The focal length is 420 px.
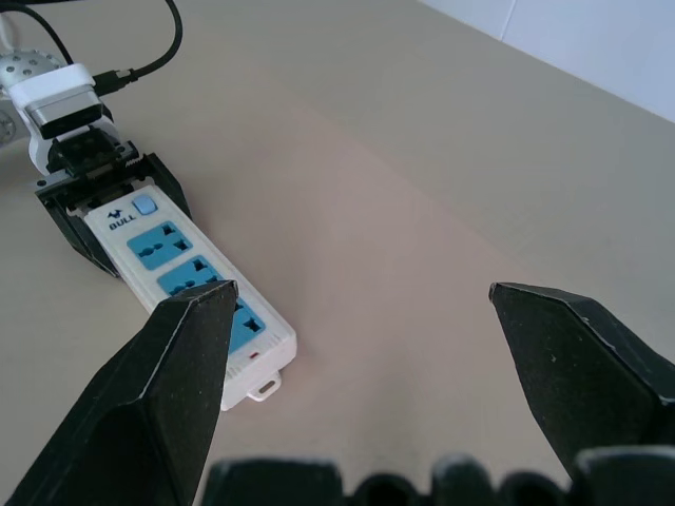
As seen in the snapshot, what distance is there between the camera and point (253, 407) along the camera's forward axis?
0.841ft

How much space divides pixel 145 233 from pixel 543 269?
32.3 centimetres

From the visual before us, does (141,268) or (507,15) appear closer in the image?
(141,268)

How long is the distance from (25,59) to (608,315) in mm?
395

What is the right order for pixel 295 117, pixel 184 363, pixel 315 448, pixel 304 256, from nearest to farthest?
1. pixel 184 363
2. pixel 315 448
3. pixel 304 256
4. pixel 295 117

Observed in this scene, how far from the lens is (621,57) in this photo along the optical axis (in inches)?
20.59

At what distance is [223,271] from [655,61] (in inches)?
22.43

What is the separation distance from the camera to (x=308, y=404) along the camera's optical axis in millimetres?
262

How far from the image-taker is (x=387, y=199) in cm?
39.8

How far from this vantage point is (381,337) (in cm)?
29.9

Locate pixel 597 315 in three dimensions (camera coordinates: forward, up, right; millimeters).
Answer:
(71, -11, 45)

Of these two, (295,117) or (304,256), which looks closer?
(304,256)

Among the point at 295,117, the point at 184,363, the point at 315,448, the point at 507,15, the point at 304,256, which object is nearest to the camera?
the point at 184,363

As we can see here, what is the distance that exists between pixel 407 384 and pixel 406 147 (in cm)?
27.3

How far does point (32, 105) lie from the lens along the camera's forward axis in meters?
0.260

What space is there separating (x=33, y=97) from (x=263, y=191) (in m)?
0.181

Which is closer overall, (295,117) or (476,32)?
(295,117)

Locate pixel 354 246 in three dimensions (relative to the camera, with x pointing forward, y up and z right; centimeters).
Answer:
(35.6, 0.5, 2.0)

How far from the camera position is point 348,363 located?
0.284 meters

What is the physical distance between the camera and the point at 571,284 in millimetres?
351

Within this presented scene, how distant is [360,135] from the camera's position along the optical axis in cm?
46.0

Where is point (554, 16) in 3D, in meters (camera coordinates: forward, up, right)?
(0.559, 0.319, 0.301)

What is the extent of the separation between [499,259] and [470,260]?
2.7 cm
